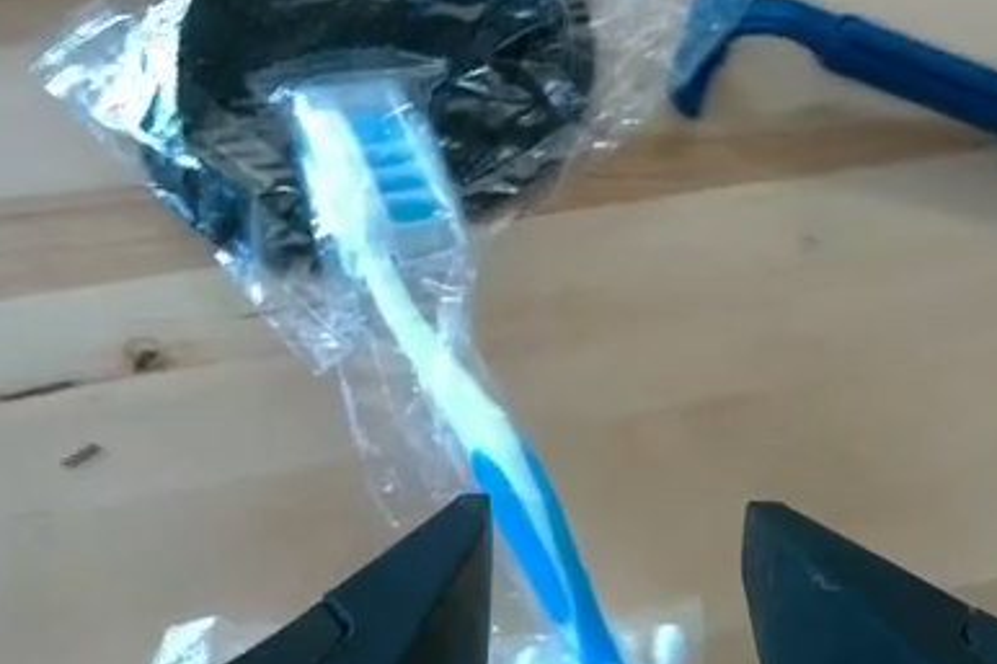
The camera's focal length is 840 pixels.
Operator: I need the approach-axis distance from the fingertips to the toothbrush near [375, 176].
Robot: 5.8cm
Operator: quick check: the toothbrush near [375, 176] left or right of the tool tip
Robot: left
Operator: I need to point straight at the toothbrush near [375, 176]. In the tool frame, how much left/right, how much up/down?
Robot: left: 4.0cm, up: 4.2cm
